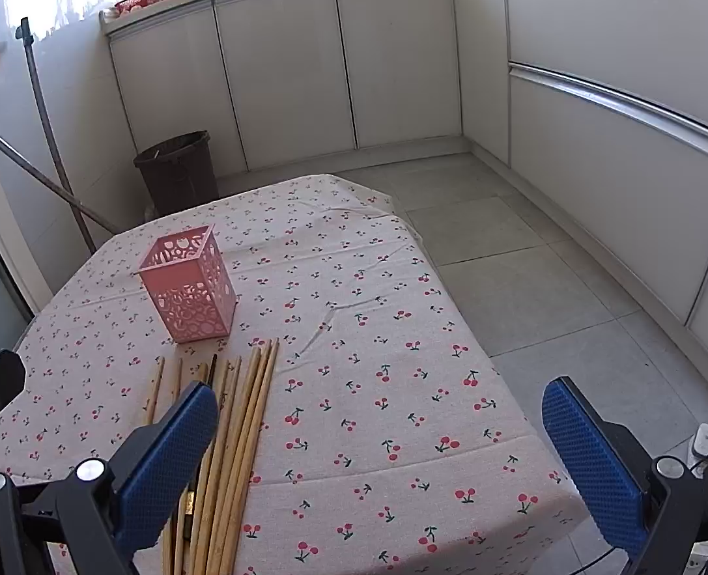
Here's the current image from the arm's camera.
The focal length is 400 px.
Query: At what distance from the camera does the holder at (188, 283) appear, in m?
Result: 0.373 m
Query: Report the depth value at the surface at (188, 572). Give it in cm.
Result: 21.0 cm
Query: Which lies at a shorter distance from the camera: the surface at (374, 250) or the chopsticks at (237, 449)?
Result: the chopsticks at (237, 449)
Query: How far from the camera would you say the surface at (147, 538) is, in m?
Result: 0.067 m
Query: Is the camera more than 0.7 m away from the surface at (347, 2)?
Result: yes
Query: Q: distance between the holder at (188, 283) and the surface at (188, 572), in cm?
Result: 26.3 cm
